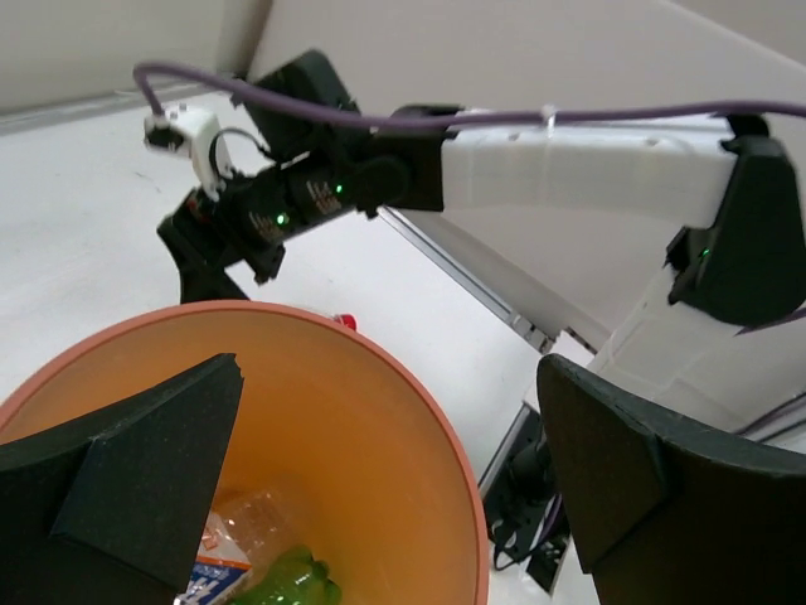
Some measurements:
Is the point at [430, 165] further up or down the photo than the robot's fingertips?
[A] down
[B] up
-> [B] up
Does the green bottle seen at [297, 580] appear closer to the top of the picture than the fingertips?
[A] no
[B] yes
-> [A] no
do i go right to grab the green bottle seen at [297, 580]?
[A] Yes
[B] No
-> [B] No
